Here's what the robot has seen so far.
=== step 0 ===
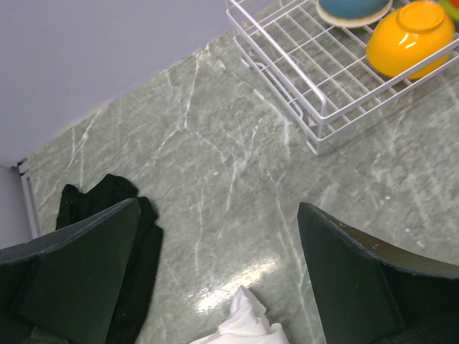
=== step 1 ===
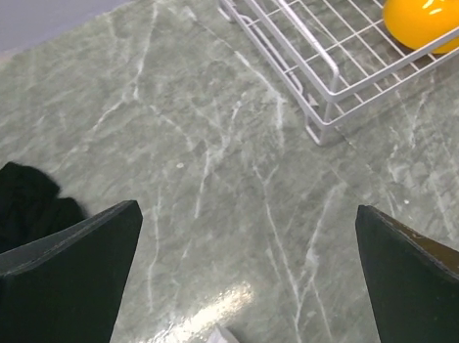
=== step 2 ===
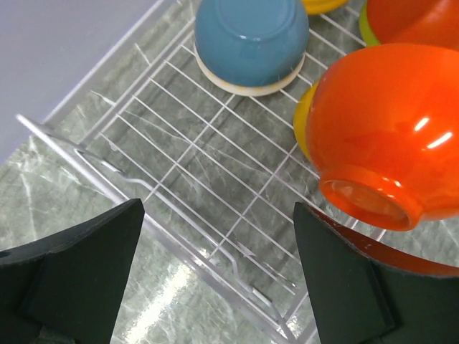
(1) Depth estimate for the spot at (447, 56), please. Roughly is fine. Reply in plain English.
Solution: Approximately 114 millimeters.
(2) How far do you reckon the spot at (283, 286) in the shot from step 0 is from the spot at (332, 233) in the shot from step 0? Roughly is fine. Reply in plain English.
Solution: They're about 308 millimeters apart.
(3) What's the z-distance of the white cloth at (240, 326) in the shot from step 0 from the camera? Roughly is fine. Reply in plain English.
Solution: It's about 327 millimeters away.
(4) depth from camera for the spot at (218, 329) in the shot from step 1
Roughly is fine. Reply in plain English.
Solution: 341 millimeters.
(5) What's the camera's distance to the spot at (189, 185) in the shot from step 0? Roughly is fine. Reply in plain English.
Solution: The spot at (189, 185) in the shot from step 0 sits about 468 millimeters away.
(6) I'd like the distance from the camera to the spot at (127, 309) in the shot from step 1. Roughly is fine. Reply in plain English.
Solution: 396 millimeters from the camera.
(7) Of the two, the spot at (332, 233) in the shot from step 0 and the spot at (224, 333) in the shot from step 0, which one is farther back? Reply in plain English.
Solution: The spot at (224, 333) in the shot from step 0 is farther.
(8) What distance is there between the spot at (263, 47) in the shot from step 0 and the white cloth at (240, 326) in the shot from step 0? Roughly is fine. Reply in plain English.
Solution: 482 millimeters
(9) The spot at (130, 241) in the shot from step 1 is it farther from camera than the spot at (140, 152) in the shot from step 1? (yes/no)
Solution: no
